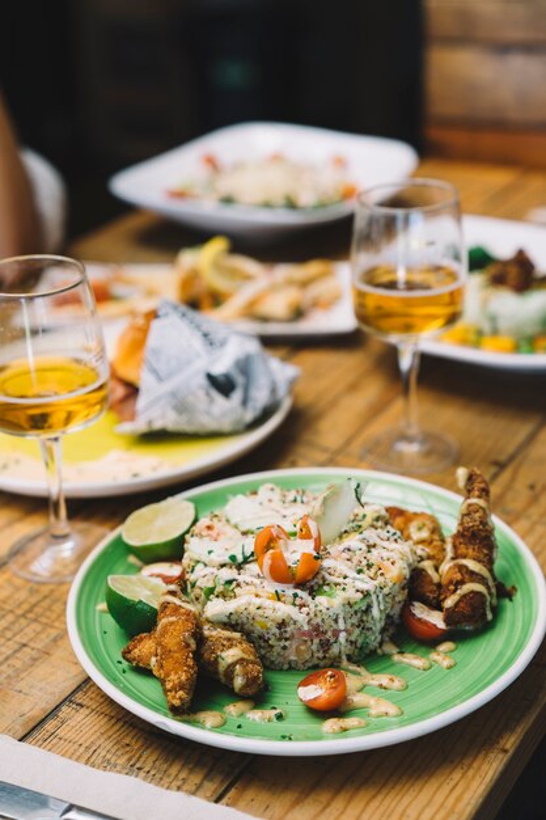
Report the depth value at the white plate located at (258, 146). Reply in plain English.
The white plate located at (258, 146) sits 65.9 inches from the camera.
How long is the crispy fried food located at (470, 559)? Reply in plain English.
The longest visible dimension of the crispy fried food located at (470, 559) is 3.2 inches.
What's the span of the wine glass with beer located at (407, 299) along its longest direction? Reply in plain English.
Along its longest axis, the wine glass with beer located at (407, 299) measures 7.2 inches.
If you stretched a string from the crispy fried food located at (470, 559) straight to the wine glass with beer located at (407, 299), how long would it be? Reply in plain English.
The segment joining the crispy fried food located at (470, 559) and the wine glass with beer located at (407, 299) has a length of 8.9 inches.
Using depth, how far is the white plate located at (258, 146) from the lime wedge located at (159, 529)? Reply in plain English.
The distance from the white plate located at (258, 146) to the lime wedge located at (159, 529) is 32.7 inches.
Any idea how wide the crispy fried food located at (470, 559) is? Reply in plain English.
The real-world width of the crispy fried food located at (470, 559) is close to 1.0 inches.
